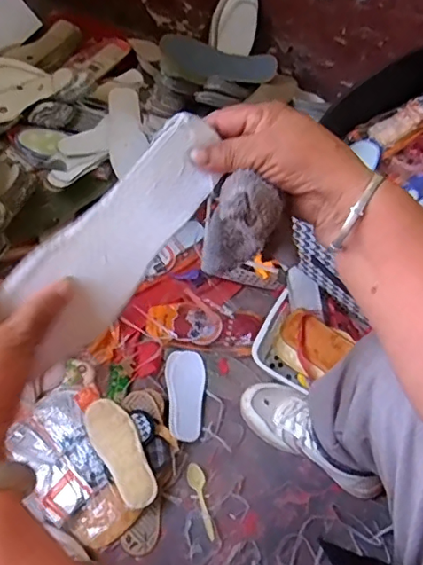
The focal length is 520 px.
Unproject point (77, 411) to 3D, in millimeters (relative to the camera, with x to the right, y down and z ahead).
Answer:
(-206, 198, 813)

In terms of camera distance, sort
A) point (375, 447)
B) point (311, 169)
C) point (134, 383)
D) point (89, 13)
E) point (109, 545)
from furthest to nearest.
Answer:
point (89, 13) → point (134, 383) → point (109, 545) → point (375, 447) → point (311, 169)

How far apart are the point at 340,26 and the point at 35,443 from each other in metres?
0.98

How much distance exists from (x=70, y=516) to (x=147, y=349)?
277 mm

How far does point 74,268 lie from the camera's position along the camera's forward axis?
35.3cm

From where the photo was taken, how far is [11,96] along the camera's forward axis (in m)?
0.95

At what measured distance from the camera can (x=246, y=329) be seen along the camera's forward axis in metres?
0.90

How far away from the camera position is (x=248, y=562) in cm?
73.9

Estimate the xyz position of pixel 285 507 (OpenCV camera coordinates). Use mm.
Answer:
(109, 334, 775)

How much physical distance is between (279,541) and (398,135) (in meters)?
0.63

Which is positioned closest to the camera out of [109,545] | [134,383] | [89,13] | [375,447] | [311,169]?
[311,169]

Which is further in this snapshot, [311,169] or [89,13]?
[89,13]

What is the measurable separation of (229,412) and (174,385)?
3.92 inches

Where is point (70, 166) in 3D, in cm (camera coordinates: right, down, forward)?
(-24.4, -20.1, 90.6)

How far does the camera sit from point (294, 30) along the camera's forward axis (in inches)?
44.42

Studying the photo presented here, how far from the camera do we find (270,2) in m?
1.10

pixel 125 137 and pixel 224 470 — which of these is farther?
pixel 125 137

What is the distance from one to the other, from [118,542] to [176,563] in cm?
8.7

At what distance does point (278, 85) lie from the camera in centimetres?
108.6

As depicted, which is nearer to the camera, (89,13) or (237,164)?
(237,164)

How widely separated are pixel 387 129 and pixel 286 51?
475 mm

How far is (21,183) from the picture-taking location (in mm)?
907

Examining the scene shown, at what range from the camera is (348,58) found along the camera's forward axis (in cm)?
111.1
